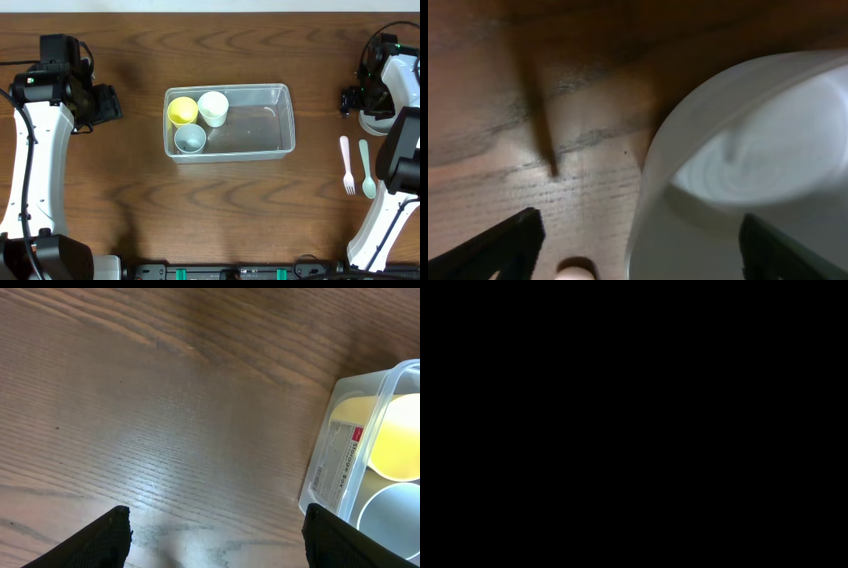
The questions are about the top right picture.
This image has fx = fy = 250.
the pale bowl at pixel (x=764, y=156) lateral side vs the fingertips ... right
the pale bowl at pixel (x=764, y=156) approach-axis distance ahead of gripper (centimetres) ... 3
